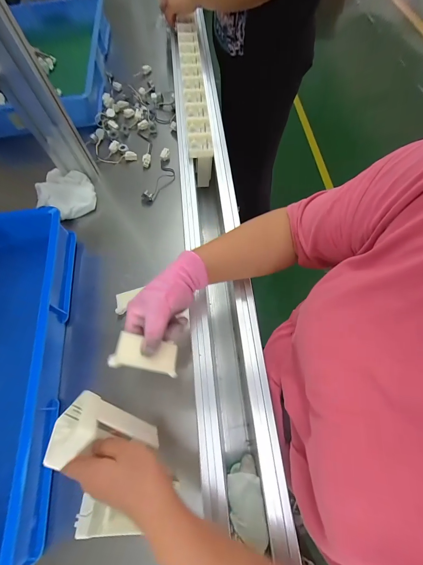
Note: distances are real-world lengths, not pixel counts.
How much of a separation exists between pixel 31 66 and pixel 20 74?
0.080ft

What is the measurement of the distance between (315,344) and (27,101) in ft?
2.26

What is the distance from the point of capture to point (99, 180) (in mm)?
717

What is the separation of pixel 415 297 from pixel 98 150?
844 mm

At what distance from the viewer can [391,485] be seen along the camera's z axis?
0.17 metres

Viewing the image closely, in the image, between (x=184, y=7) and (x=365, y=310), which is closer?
(x=365, y=310)

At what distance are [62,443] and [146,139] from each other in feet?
2.56

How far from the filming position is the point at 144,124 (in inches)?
30.49

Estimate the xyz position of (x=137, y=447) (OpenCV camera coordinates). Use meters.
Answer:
(-0.077, 0.171, 0.272)

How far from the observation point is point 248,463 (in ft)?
1.31

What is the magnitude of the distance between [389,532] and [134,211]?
2.276 feet

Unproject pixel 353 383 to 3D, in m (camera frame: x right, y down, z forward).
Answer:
(0.115, 0.082, 0.212)

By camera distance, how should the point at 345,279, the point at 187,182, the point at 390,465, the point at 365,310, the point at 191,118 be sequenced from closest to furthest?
the point at 390,465
the point at 365,310
the point at 345,279
the point at 187,182
the point at 191,118

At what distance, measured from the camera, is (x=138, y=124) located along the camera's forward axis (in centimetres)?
77.9

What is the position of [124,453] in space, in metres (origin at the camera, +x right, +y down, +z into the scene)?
(-0.087, 0.172, 0.264)

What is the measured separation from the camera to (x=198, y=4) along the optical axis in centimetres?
67.4

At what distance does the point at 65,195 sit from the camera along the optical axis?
666 millimetres

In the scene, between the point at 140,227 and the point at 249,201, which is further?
the point at 249,201

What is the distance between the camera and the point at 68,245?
1.988 feet

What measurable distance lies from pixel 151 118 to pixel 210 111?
0.918 ft

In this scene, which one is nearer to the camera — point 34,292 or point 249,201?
point 34,292

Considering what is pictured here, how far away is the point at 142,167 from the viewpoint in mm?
743

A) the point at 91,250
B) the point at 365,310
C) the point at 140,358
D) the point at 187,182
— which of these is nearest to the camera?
the point at 365,310
